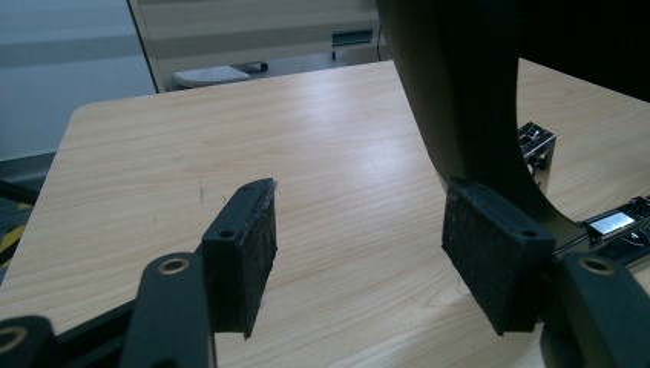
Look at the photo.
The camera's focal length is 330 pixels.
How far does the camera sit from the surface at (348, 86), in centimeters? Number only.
55.1
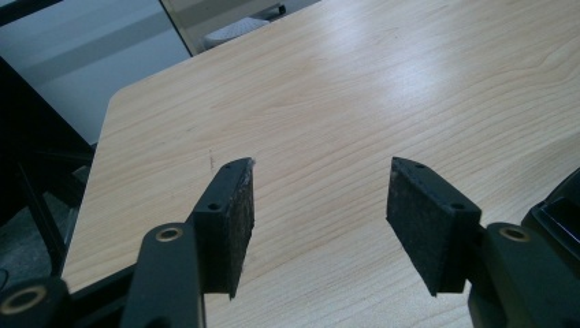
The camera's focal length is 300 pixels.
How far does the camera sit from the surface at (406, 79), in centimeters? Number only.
29.9
